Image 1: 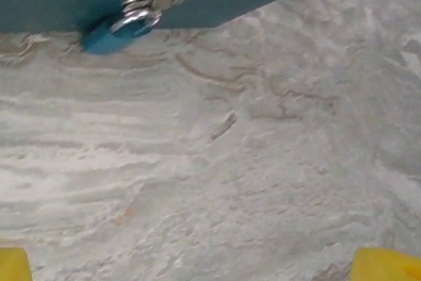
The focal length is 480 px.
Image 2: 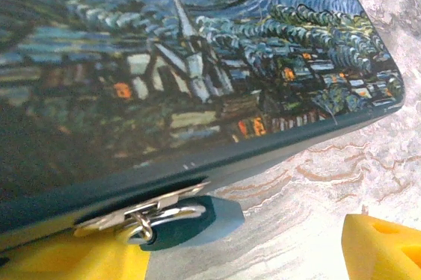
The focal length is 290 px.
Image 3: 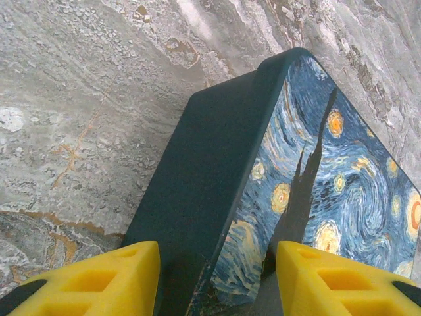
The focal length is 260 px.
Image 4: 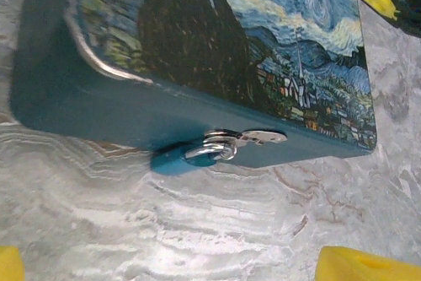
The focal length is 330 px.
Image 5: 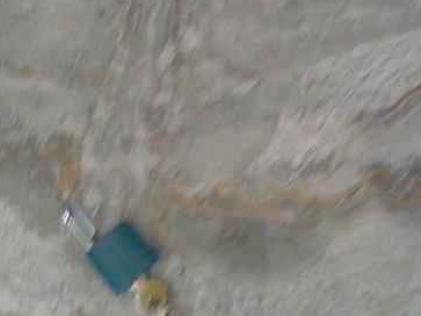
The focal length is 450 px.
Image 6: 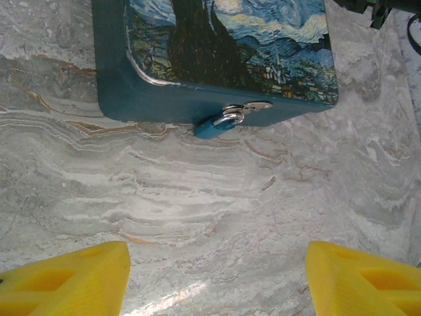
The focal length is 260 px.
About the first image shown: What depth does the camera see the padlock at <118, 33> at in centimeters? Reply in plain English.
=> Roughly 21.2 cm.
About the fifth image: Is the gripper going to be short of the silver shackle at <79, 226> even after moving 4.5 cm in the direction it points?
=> yes
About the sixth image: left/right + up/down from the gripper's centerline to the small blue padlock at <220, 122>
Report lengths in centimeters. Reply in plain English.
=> Go 0.2 cm right and 1.3 cm up.
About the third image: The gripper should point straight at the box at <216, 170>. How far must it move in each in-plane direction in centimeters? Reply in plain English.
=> Adjust 0.0 cm left and 2.6 cm up.
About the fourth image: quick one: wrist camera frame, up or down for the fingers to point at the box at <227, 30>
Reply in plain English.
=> Up.
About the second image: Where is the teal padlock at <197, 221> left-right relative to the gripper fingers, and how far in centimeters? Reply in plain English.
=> Best guess: 1.3 cm left.
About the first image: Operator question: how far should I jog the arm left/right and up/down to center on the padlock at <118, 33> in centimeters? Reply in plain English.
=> About 3.2 cm left and 0.4 cm up.
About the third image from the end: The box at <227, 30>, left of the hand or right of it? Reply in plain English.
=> Right for the box at <227, 30>.
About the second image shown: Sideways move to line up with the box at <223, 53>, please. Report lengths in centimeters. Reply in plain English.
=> Roughly 0.5 cm left for the box at <223, 53>.
